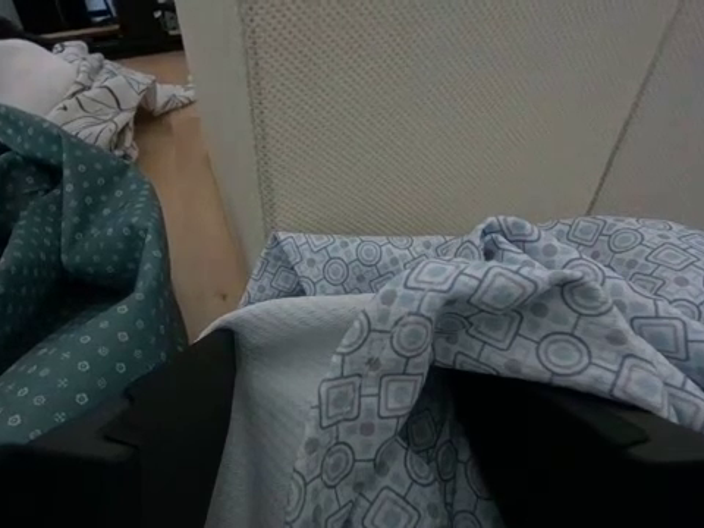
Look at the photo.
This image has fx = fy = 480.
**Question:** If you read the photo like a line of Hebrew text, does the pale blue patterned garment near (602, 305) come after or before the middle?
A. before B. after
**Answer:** A

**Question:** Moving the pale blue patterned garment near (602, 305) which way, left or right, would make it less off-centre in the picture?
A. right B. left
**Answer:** B

